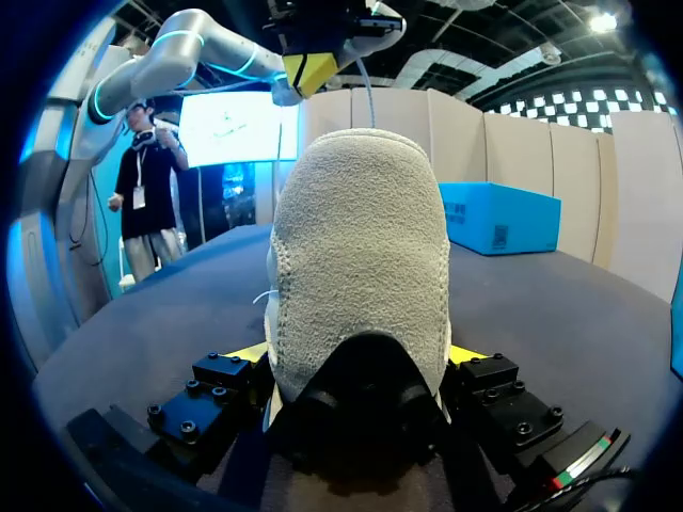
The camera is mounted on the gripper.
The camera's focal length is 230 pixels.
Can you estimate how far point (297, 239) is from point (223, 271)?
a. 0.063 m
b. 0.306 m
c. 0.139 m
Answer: b
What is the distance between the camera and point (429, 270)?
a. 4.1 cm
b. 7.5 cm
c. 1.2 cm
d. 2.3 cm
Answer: b
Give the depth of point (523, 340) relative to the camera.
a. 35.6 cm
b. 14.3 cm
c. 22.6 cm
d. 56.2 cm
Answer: b
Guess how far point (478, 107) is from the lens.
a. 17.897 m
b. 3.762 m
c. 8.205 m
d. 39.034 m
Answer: b
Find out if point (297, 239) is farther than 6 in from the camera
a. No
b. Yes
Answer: a
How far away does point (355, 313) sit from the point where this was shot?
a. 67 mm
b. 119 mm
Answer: a
